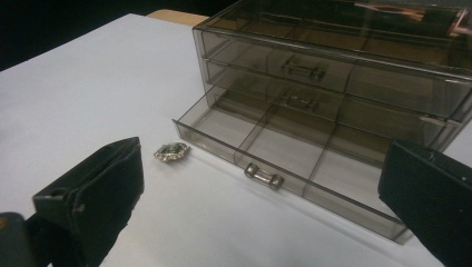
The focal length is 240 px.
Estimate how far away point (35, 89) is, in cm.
38.4
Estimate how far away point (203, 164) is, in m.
0.252
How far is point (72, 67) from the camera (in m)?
0.425
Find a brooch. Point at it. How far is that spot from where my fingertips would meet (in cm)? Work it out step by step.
Where the fingertips would meet: at (254, 147), depth ≈ 11.2 cm
Brooch: at (171, 150), depth ≈ 25.7 cm
Ahead = object depth - fingertip depth = 25.7 - 11.2 = 14.5 cm
Right of the fingertips ≈ -7.6 cm
Down from the fingertips ≈ 1.2 cm
Distance = sqrt(ahead^2 + right^2 + down^2) = sqrt(14.5^2 + (-7.6)^2 + 1.2^2) = 16.4 cm
